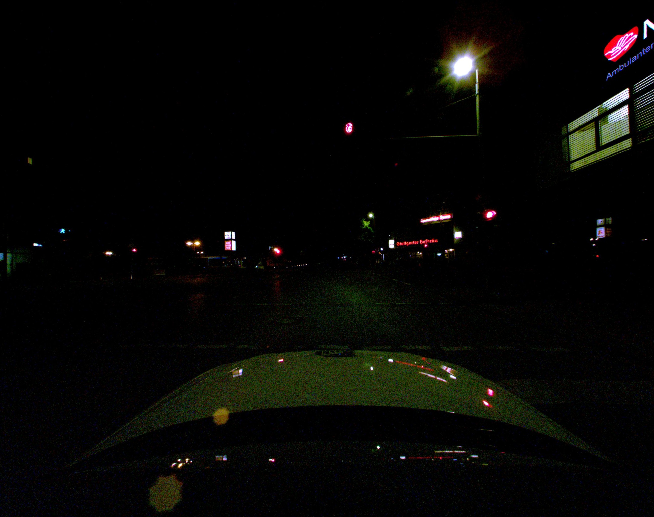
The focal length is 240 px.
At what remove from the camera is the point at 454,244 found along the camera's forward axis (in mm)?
34425

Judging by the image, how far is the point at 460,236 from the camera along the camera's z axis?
32289mm

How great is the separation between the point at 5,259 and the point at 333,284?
16.5 m

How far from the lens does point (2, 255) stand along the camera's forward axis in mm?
12074

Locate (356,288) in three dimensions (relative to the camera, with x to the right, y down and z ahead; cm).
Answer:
(127, 160, 1245)

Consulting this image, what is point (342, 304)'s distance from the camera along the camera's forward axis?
8.18 metres

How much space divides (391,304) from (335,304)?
186 cm

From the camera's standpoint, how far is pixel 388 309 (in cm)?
739

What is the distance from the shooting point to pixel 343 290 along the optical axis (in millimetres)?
11694

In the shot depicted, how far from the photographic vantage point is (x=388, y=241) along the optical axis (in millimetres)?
48023

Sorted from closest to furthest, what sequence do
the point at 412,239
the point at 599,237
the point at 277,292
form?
the point at 277,292, the point at 599,237, the point at 412,239

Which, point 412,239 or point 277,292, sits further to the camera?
point 412,239

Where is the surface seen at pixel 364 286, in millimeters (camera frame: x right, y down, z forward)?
(1845, 1613, 13507)

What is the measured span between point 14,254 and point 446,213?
38.8 metres

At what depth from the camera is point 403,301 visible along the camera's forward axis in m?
8.69

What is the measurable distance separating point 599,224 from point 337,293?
49.3 feet

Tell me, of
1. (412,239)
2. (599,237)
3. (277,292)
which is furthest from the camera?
(412,239)

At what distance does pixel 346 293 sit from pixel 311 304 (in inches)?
115

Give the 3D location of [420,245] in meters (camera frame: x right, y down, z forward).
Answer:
(13.29, -1.71, 36.73)

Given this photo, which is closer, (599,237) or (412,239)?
(599,237)

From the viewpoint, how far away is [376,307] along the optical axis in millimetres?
7706

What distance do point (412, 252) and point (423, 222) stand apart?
807 cm
